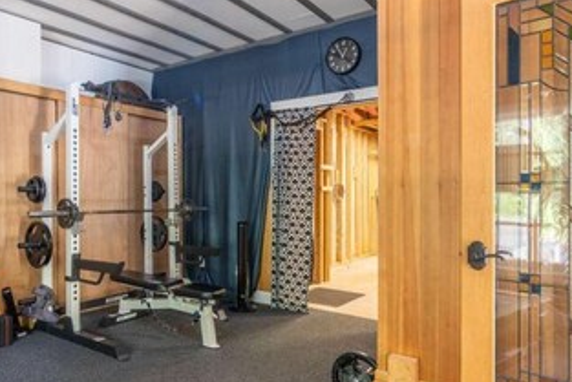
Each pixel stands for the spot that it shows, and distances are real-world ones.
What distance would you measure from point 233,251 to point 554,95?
386 cm

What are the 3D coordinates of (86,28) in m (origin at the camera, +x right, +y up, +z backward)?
(-2.02, 1.60, -4.47)

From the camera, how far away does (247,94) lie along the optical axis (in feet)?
17.1

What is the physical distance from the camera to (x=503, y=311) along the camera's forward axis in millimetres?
1850

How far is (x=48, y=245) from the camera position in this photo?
3.77 meters

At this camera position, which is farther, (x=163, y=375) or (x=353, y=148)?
(x=353, y=148)

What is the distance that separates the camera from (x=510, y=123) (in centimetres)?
191

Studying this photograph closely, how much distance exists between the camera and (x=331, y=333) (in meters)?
3.99

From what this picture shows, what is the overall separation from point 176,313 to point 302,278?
4.57 feet

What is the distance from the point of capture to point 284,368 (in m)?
3.09

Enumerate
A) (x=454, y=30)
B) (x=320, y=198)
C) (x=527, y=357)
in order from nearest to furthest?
1. (x=527, y=357)
2. (x=454, y=30)
3. (x=320, y=198)

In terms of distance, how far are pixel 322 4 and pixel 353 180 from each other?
12.9 feet

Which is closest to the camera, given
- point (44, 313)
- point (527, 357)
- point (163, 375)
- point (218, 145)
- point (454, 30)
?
point (527, 357)

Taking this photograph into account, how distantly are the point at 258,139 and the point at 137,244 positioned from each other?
6.10ft

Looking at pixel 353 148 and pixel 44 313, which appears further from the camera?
pixel 353 148

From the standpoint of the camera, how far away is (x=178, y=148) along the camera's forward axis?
201 inches

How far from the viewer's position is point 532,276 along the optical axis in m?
1.82

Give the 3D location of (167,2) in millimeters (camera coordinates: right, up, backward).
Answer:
(-1067, 1612, -3992)

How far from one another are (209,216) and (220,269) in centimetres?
68

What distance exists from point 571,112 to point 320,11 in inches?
117

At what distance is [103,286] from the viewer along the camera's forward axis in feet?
15.2

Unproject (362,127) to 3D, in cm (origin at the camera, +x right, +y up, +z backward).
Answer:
(128, 105, -802)

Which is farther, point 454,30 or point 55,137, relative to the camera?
point 55,137
